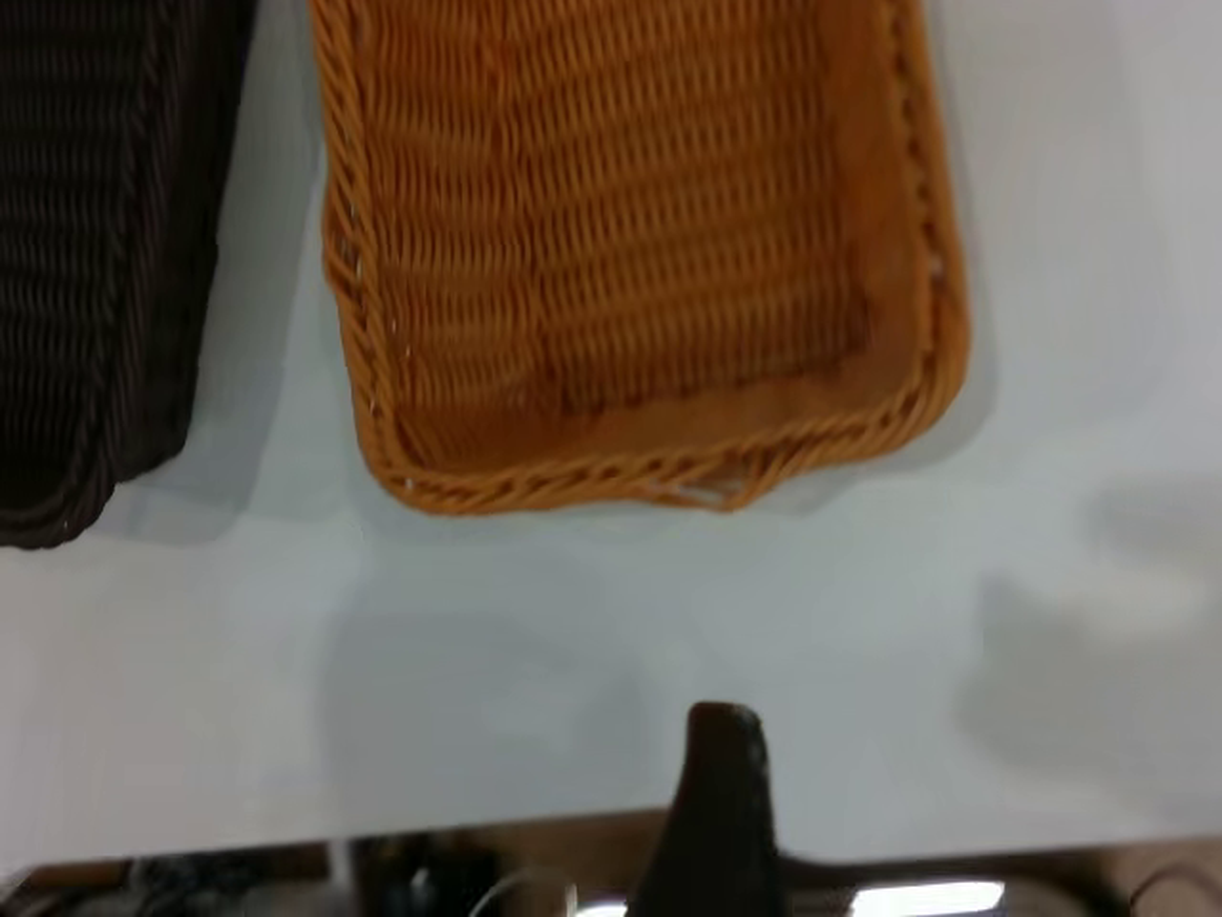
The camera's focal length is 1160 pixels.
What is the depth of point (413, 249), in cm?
42.4
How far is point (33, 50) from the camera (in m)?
0.554
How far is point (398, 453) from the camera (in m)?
0.385
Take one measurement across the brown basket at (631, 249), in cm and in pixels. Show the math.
Real size ≈ 21.2 cm
Edges: (325, 259), (961, 249)
Size in the image = √((961 − 325)² + (259 − 249)²) = 636 px
